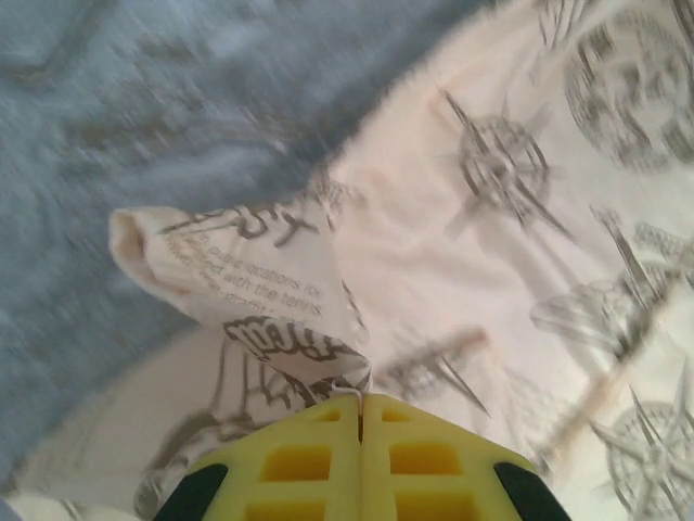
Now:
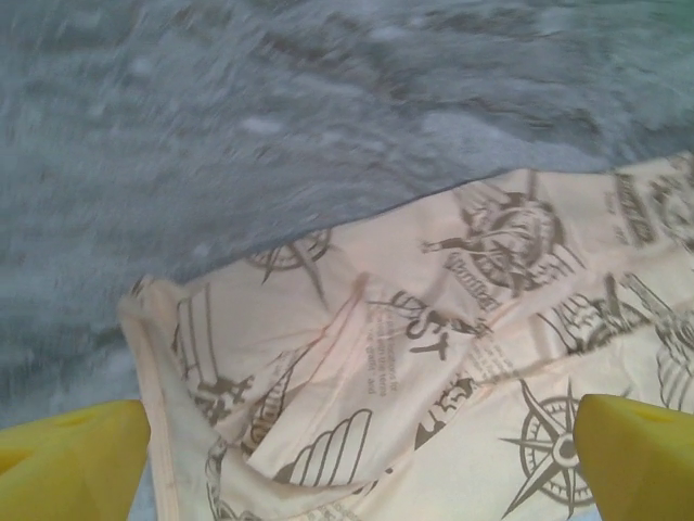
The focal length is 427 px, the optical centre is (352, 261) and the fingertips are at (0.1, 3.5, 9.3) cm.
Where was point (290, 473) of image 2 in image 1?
out of view
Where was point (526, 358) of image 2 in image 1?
[578, 385]
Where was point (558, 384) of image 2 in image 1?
[622, 397]
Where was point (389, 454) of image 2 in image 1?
out of view
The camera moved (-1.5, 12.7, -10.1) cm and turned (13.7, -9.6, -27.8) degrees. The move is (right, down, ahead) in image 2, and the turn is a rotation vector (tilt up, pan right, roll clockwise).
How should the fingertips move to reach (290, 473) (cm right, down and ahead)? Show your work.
Same point in image 1: out of view, so can't triangulate
Depth by eye ≈ 26.3 cm
Right of the camera ≈ -3.9 cm
Down from the camera ≈ 13.2 cm
From the fingertips = (right, down, depth) − fingertips = (-3.9, 13.2, 26.3) − (0.1, 3.5, 9.3) = (-4.0, 9.7, 17.0) cm
Between the fingers? no
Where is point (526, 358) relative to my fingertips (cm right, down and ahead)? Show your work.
Same point in image 1: (578, 385)
Lens distortion: small
Without the rotation = (578, 385) rotated by (-13.7, 9.6, 27.8) degrees = (581, 665)
Shift in y = 665 − 358 = 307 px
Pixels from centre = 665 − 261 = 404 px
Depth = (focal length × move down − pixels from centre × move ahead) / shift = (427 × 12.7 − 404 × (-10.1)) / 307 = (5422.9 − (-4080.4)) / 307 = 9503.3 / 307 = 31.0 cm
Right of the camera = (x − centre x) × depth / focal length = (526 − 352) × 31.0 / 427 = 12.6 cm
Down from the camera = (y − centre y) × depth / focal length = (358 − 261) × 31.0 / 427 = 7.0 cm
From the fingertips = (right, down, depth) − fingertips = (12.6, 7.0, 31.0) − (0.1, 3.5, 9.3) = (12.5, 3.5, 21.7) cm
Between the fingers? no
